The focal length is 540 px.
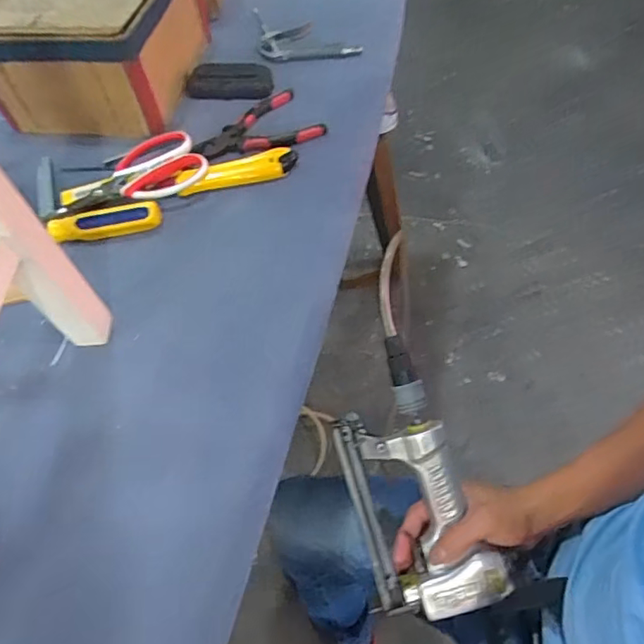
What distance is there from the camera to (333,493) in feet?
2.217

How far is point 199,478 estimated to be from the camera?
436 millimetres

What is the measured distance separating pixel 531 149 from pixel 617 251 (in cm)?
49.7

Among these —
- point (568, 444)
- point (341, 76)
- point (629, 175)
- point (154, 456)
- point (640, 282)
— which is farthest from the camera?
point (629, 175)

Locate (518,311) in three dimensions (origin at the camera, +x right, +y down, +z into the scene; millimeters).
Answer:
(506, -26, 1386)

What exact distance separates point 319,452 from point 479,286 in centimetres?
61.8

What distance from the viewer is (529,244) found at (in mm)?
1519

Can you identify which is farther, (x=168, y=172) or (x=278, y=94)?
(x=278, y=94)

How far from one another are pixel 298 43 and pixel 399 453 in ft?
1.931

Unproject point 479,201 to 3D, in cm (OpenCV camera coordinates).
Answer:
(47.2, -36.2, 161.2)

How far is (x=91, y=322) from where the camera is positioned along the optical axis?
47.3 cm

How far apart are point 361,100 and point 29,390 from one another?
1.693 ft

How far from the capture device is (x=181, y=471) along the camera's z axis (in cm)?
43.8

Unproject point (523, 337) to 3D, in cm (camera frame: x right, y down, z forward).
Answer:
(49.9, 3.9, 132.8)

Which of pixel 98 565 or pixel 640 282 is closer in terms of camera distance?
pixel 98 565

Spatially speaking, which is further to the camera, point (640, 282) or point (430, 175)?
point (430, 175)

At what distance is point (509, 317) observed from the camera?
4.511 ft

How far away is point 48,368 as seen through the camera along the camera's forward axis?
48.9cm

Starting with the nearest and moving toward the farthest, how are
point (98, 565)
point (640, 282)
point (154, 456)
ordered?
1. point (98, 565)
2. point (154, 456)
3. point (640, 282)

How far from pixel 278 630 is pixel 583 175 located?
5.045ft

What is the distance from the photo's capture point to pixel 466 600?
1.591ft

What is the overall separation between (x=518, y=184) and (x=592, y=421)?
0.789 m

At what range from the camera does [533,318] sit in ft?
4.493
